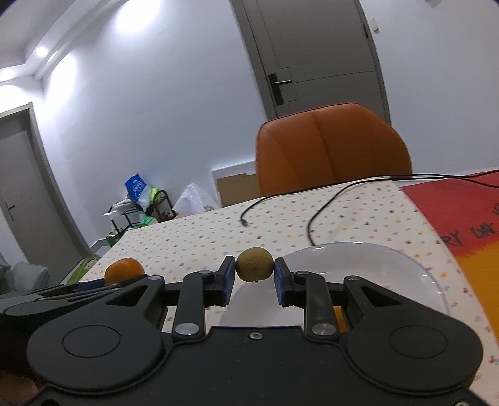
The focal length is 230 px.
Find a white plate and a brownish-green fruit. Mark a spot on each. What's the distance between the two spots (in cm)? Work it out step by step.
White plate: pixel (405, 265), depth ≈ 19.7 cm
Brownish-green fruit: pixel (254, 264), depth ≈ 13.5 cm
Difference in the image plane ≈ 15.6 cm
Depth difference = 19.7 − 13.5 = 6.2 cm
Total distance = √(difference in the image plane² + depth difference²) = √(15.6² + 6.2²) = 16.8 cm
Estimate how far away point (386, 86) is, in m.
1.280
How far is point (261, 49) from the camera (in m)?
1.347
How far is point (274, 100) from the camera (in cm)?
150.0
